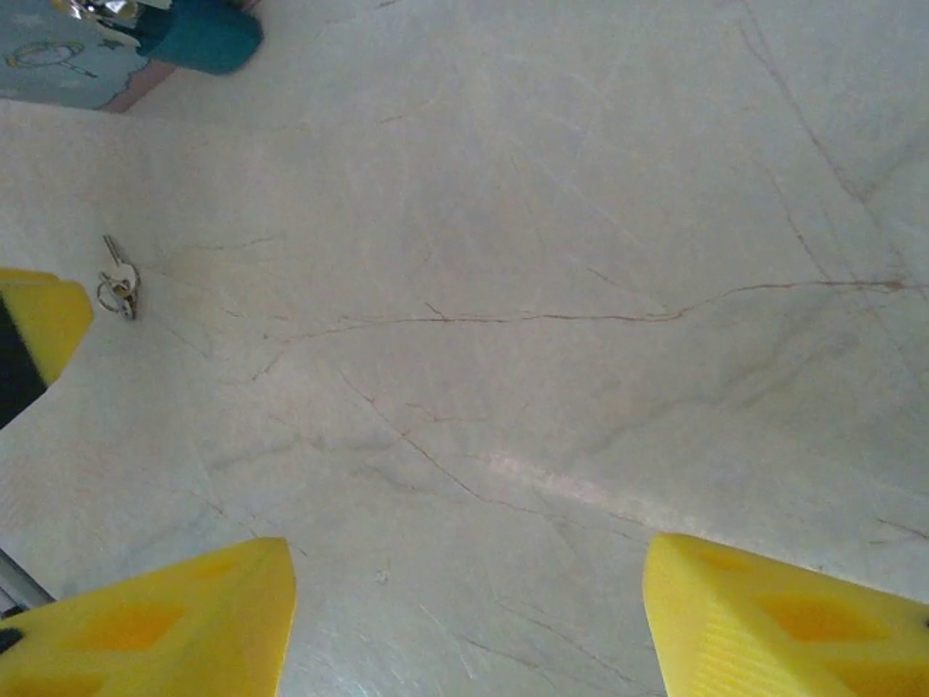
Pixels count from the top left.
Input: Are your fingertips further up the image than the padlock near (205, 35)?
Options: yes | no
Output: no
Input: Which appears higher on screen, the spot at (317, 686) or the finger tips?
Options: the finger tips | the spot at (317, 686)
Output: the finger tips
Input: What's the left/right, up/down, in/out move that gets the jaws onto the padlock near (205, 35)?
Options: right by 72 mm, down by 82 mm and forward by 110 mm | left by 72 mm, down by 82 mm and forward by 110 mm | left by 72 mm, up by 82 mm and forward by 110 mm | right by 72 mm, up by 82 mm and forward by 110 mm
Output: left by 72 mm, up by 82 mm and forward by 110 mm
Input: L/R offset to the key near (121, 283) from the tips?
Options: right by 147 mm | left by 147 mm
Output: left by 147 mm
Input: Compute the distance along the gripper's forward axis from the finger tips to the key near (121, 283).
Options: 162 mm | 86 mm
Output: 162 mm
